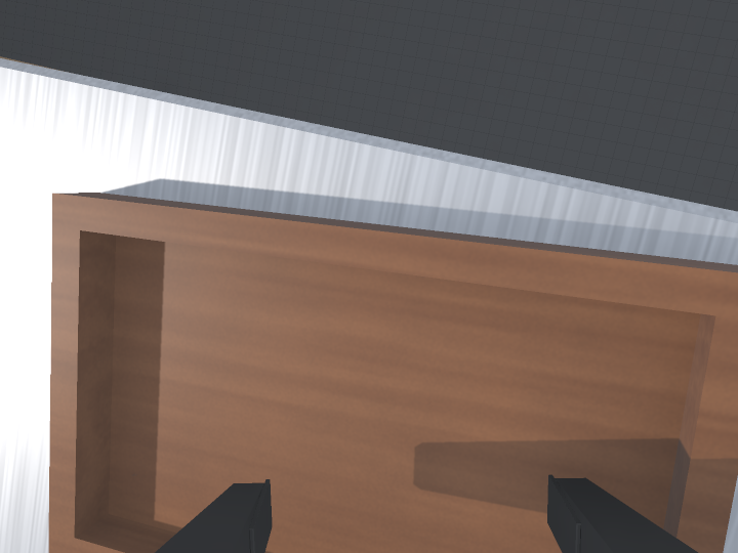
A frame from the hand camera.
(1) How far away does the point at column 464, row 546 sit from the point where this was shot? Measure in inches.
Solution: 5.2
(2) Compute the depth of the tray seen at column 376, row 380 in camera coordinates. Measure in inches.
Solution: 5.2
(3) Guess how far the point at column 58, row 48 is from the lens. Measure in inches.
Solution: 46.3
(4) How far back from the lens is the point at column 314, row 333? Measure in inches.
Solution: 5.3
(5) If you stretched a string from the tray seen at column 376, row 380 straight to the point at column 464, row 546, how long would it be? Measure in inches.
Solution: 1.5
